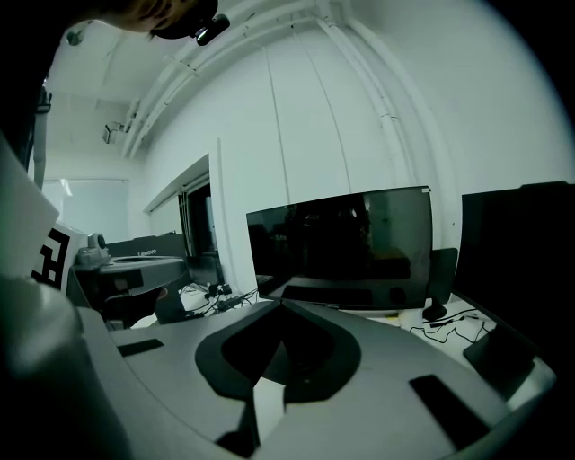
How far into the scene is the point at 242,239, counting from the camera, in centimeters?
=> 83.0
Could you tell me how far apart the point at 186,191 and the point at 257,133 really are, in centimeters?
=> 116.1
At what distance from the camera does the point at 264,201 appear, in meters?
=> 0.741
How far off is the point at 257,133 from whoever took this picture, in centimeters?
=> 71.2
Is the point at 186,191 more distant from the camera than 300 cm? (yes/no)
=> No.
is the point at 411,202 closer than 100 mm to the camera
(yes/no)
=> No.
